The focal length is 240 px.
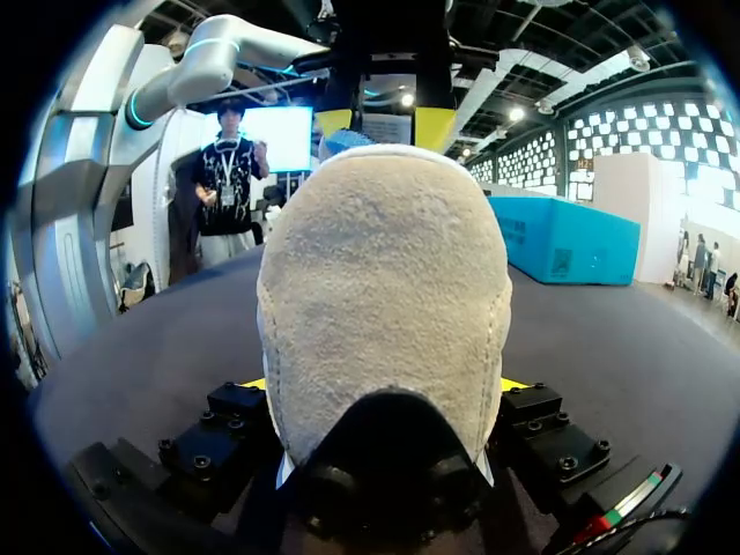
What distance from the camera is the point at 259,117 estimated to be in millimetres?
1579

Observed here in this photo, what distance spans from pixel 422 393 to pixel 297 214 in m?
0.053

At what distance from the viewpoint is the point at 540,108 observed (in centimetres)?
375.4

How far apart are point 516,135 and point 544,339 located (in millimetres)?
7914

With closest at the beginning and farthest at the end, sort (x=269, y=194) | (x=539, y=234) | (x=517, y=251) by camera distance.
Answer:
(x=539, y=234) < (x=517, y=251) < (x=269, y=194)

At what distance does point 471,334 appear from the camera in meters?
0.056

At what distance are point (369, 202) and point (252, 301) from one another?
0.880ft

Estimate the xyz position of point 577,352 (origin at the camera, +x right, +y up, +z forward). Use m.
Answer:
(0.173, -0.061, 0.164)

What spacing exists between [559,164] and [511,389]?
7042 mm

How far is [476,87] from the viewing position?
3.627 meters

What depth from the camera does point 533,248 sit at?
0.365m

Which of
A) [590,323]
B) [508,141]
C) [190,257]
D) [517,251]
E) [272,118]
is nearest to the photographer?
[590,323]

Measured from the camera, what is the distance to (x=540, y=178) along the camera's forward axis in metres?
5.233

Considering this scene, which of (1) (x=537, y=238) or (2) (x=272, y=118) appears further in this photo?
(2) (x=272, y=118)

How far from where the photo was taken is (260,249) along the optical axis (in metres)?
0.580

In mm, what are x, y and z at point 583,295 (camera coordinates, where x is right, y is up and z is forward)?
(309, -18, 290)

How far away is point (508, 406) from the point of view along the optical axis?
6.9 cm

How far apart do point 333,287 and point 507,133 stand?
8047 mm

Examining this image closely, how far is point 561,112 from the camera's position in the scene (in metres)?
3.786

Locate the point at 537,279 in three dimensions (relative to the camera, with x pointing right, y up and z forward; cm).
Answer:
(25.6, 0.8, 35.6)

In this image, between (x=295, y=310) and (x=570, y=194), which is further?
(x=570, y=194)

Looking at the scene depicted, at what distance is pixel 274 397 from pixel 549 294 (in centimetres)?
36.2
